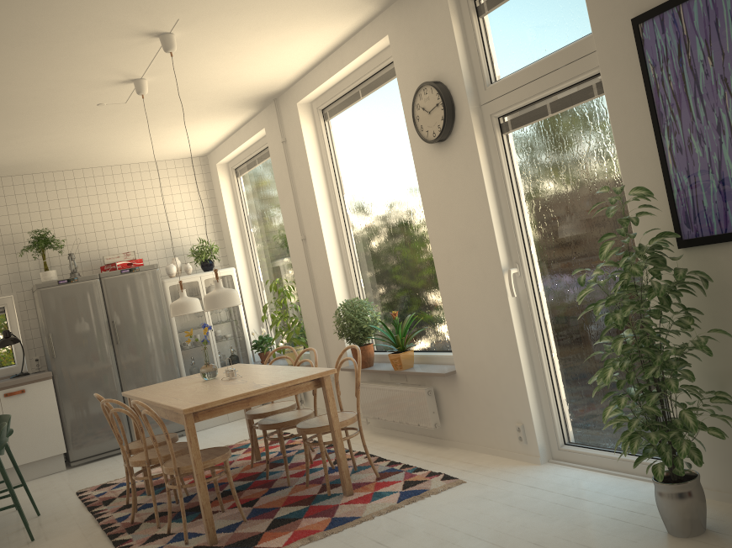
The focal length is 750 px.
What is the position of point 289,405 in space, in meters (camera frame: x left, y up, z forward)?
(0.56, -0.96, 5.49)

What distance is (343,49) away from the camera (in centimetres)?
534

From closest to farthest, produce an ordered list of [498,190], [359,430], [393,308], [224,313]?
[498,190]
[359,430]
[393,308]
[224,313]

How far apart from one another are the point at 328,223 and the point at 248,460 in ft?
6.54

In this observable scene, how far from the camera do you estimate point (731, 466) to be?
3.13 m

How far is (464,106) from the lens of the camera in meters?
4.25

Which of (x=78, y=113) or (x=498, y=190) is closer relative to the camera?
(x=498, y=190)

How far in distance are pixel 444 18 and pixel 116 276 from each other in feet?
14.8

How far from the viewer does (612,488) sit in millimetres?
3623

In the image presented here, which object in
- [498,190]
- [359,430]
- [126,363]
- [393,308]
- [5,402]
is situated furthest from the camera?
[126,363]

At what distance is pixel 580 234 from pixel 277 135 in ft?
11.7

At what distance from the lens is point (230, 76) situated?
556 centimetres

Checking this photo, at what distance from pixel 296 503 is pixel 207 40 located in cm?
290

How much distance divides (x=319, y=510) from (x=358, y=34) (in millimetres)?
3127

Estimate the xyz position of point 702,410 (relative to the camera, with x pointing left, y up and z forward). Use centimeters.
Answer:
(-133, -54, 293)

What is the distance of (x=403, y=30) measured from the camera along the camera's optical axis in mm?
4645

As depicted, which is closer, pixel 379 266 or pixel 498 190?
pixel 498 190

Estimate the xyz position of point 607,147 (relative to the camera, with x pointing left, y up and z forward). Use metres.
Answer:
(-1.16, 0.61, 3.54)

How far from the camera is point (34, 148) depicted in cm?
657

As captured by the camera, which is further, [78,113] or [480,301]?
[78,113]

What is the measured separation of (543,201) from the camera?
3.99 m

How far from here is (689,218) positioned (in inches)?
121

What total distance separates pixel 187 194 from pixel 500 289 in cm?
498
